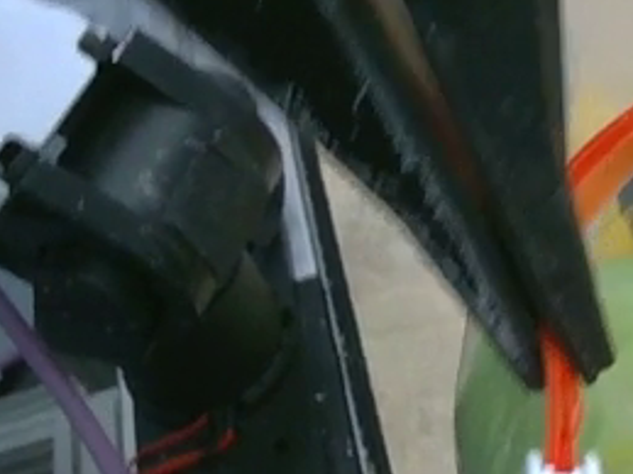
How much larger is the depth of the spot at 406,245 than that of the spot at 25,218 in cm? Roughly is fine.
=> Approx. 14 centimeters.
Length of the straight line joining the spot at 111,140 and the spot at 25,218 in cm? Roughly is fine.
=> Approx. 3 centimeters.
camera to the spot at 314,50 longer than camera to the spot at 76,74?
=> Nope.
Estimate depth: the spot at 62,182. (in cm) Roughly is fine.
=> Approx. 33 centimeters.
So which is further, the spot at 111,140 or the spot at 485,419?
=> The spot at 111,140.
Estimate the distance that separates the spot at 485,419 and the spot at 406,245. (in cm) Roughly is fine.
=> Approx. 25 centimeters.
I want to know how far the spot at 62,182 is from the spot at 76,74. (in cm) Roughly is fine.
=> Approx. 4 centimeters.
